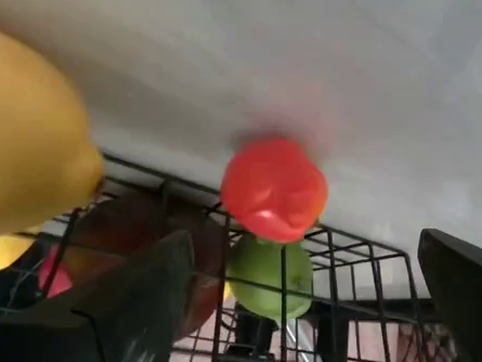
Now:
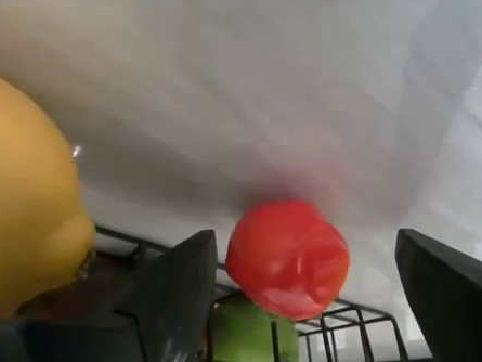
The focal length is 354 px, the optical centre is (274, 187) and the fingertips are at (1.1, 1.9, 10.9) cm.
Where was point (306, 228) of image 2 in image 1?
[287, 173]
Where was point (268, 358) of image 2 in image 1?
[277, 279]
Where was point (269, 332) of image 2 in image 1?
[278, 257]
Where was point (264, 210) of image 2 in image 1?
[251, 153]
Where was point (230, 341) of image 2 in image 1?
[247, 265]
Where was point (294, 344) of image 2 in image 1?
[307, 270]
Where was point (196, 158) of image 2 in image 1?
[195, 105]
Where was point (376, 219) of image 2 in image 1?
[375, 156]
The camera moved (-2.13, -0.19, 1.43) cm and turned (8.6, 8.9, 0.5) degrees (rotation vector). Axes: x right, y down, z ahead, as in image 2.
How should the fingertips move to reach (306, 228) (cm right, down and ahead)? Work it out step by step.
Same point in image 1: (287, 173)
Lens distortion: small
Without the rotation = (287, 173) rotated by (-8.6, -8.9, -0.5) degrees = (232, 227)
Shift in x = 232 − 306 = -74 px
Pixels from centre = 232 − 274 = -42 px
Depth = (focal length × move right − pixels from centre × move ahead) / shift = (354 × (-2.13) − (-42) × 1.43) / (-74) = (-754.02 − (-60.06)) / (-74) = -693.96 / (-74) = 9.4 cm
Right of the camera = (x − centre x) × depth / focal length = (306 − 274) × 9.4 / 354 = 0.8 cm
Down from the camera = (y − centre y) × depth / focal length = (228 − 187) × 9.4 / 354 = 1.1 cm
From the fingertips = (right, down, depth) − fingertips = (0.8, 1.1, 9.4) − (1.1, 1.9, 10.9) = (-0.3, -0.8, -1.5) cm
Between the fingers? maybe
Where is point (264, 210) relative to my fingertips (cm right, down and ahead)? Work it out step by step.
Same point in image 1: (251, 153)
Lens distortion: small
Without the rotation = (251, 153) rotated by (-8.6, -8.9, -0.5) degrees = (195, 207)
Shift in x = 195 − 264 = -69 px
Pixels from centre = 195 − 274 = -79 px
Depth = (focal length × move right − pixels from centre × move ahead) / shift = (354 × (-2.13) − (-79) × 1.43) / (-69) = (-754.02 − (-112.97)) / (-69) = -641.05 / (-69) = 9.3 cm
Right of the camera = (x − centre x) × depth / focal length = (264 − 274) × 9.3 / 354 = -0.3 cm
Down from the camera = (y − centre y) × depth / focal length = (210 − 187) × 9.3 / 354 = 0.6 cm
From the fingertips = (right, down, depth) − fingertips = (-0.3, 0.6, 9.3) − (1.1, 1.9, 10.9) = (-1.4, -1.3, -1.6) cm
Between the fingers? maybe
